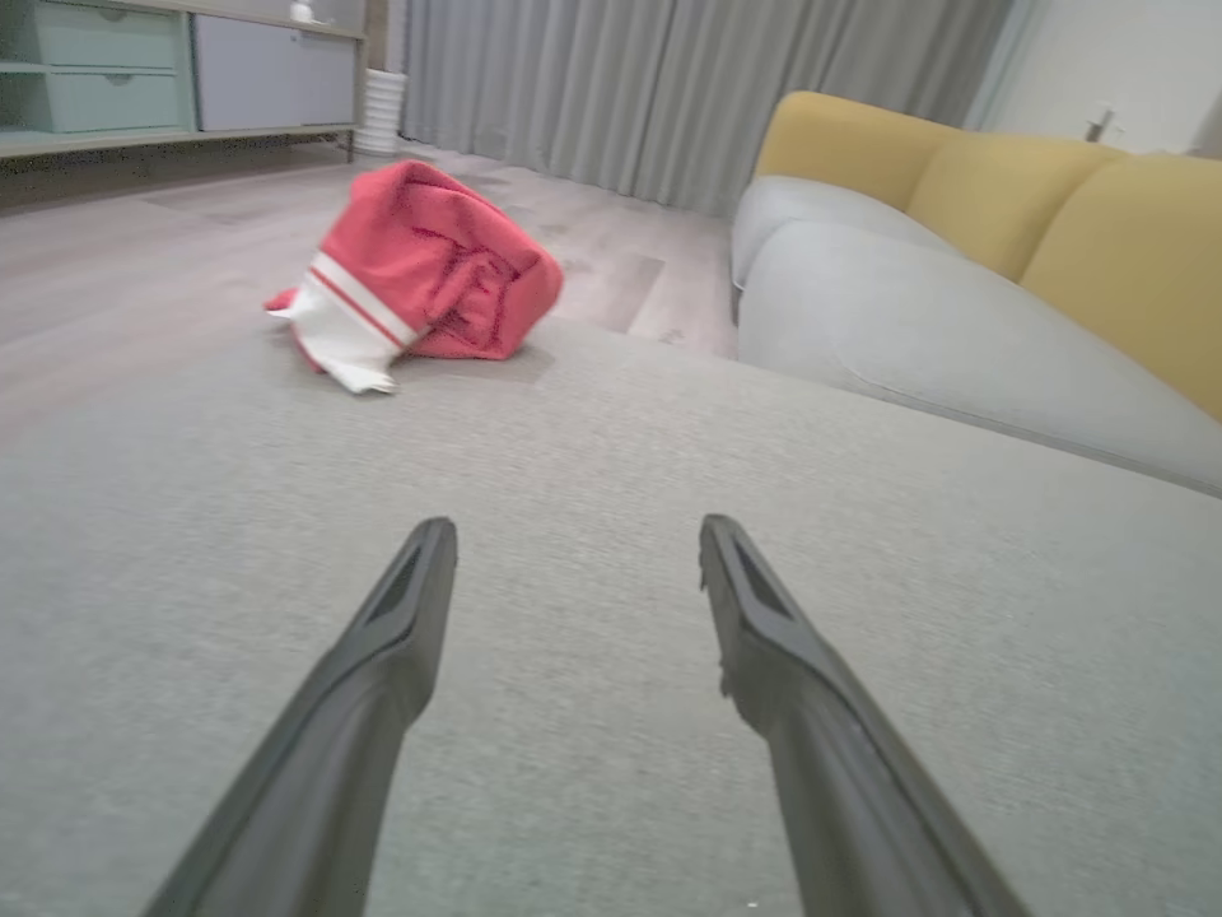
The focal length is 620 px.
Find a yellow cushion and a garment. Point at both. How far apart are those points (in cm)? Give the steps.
Yellow cushion: pixel (997, 186), depth ≈ 171.8 cm
Garment: pixel (430, 282), depth ≈ 35.8 cm
Gap in the image plane ≈ 147.2 cm
Depth gap = 171.8 - 35.8 = 136.0 cm
Distance = √(gap in the image plane² + depth gap²) = √(147.2² + 136.0²) = 200.4 cm
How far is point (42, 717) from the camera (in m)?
0.17
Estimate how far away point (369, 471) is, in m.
0.27
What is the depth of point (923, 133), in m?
2.40
